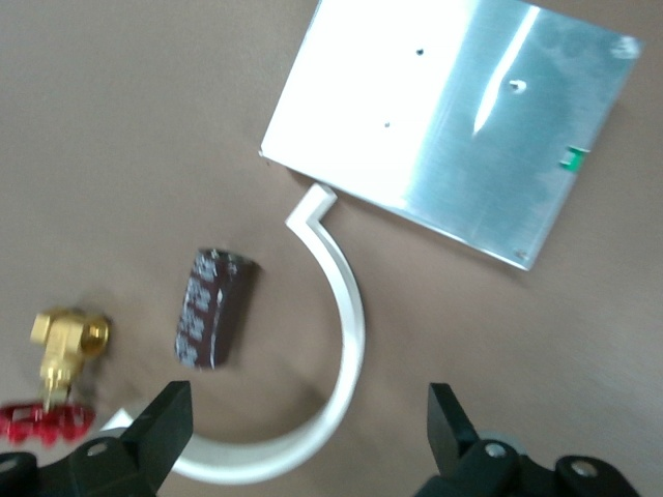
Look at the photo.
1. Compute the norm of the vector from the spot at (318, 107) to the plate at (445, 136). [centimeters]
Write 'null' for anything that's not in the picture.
Approx. 5.8 centimeters.
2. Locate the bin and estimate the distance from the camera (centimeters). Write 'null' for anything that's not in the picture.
null
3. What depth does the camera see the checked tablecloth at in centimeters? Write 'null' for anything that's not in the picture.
null
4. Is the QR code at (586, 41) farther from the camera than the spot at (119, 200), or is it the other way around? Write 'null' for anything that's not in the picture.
null
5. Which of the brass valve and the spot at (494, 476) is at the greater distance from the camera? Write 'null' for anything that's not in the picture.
The brass valve.
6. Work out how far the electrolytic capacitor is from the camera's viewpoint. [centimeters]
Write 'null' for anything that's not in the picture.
Approx. 21.2 centimeters.
